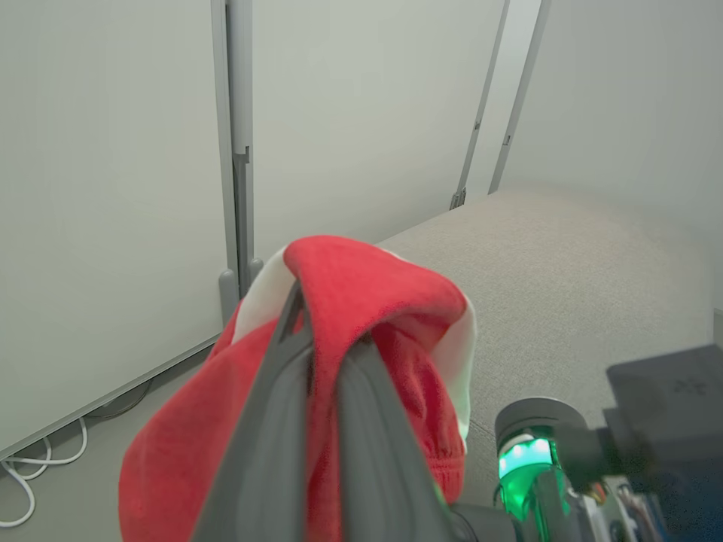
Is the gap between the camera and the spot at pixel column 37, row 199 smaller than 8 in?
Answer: no
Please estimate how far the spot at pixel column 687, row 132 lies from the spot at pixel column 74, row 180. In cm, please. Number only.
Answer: 147.4
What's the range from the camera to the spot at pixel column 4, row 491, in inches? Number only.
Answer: 21.5
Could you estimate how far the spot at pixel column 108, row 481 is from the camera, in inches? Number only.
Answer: 23.4
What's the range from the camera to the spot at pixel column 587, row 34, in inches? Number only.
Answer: 44.2
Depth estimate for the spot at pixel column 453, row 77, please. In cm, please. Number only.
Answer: 116.3
